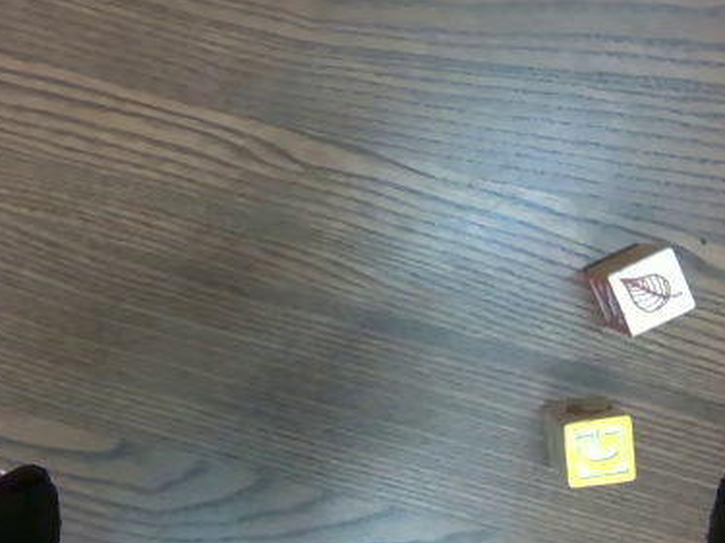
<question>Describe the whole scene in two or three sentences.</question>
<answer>Two small blocks sit on the right side of a dark wood-grain surface, one with a white face showing a leaf drawing and the other with a yellow face bearing a pale design. The rest of the surface is mostly empty, with a soft patch of reflected light. Dark shapes, probably the gripper's fingertips, poke in at the lower left and right edges.</answer>
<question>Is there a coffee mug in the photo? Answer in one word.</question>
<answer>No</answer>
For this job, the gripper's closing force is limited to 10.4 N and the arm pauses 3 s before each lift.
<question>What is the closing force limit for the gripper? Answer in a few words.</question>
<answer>10.4 N</answer>
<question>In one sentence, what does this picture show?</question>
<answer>It shows a white-faced block with a leaf drawing and a yellow-faced block resting on a dark wood-grain surface.</answer>
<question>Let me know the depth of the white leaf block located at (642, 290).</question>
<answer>26.4 cm</answer>
